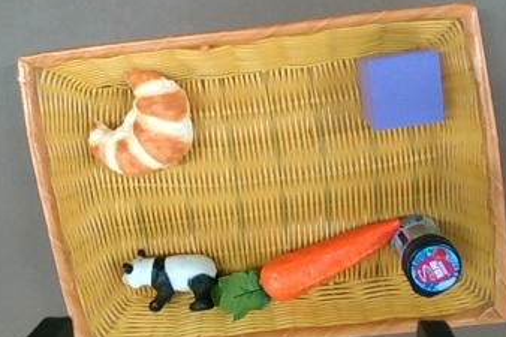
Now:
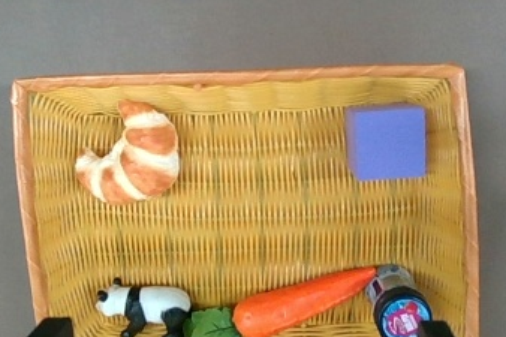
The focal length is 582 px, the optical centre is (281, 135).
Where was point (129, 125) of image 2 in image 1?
[139, 94]
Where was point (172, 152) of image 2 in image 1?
[185, 118]
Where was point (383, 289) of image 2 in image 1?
[410, 239]
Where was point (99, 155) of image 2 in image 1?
[111, 127]
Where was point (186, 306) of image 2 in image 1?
[212, 272]
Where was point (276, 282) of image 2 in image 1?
[300, 241]
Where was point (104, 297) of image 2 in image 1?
[129, 269]
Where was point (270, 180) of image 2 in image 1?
[286, 139]
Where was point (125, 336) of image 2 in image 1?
[153, 306]
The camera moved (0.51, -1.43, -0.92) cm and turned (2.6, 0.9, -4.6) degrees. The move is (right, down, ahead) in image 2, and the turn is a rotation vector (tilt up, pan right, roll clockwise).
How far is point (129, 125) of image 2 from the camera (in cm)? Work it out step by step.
In image 1: (139, 94)
Lens distortion: small
Corrected for the turn = (139, 94) rotated by (-2.6, -0.9, 4.6) degrees = (132, 109)
Shift in y = 109 − 125 = -16 px
Pixels from centre = 109 − 135 = -26 px
Depth = (focal length × move down − pixels from centre × move ahead) / shift = (582 × (-1.43) − (-26) × (-0.92)) / (-16) = (-832.26 − 23.92) / (-16) = -856.18 / (-16) = 53.5 cm
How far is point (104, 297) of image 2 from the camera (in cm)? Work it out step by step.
In image 1: (129, 269)
Lens distortion: small
Corrected for the turn = (129, 269) rotated by (-2.6, -0.9, 4.6) degrees = (106, 284)
Shift in y = 284 − 297 = -13 px
Pixels from centre = 284 − 135 = 149 px
Depth = (focal length × move down − pixels from centre × move ahead) / shift = (582 × (-1.43) − 149 × (-0.92)) / (-13) = (-832.26 − (-137.08)) / (-13) = -695.18 / (-13) = 53.5 cm
